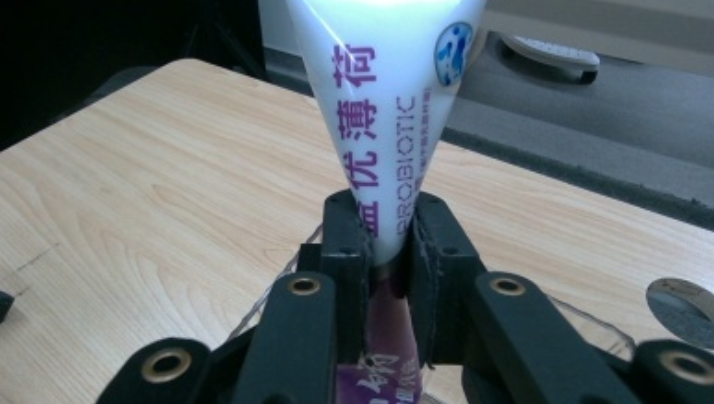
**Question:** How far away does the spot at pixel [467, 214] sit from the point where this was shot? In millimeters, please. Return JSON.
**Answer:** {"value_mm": 316}

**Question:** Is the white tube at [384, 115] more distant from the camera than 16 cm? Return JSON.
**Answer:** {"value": false}

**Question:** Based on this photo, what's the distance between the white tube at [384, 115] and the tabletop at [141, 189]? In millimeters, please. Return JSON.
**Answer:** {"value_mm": 319}

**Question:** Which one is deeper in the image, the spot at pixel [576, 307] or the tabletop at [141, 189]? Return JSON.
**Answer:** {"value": "tabletop at [141, 189]"}

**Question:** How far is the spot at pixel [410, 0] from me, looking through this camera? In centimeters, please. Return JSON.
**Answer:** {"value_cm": 6.1}

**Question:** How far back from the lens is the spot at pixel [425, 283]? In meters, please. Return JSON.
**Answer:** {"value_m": 0.080}

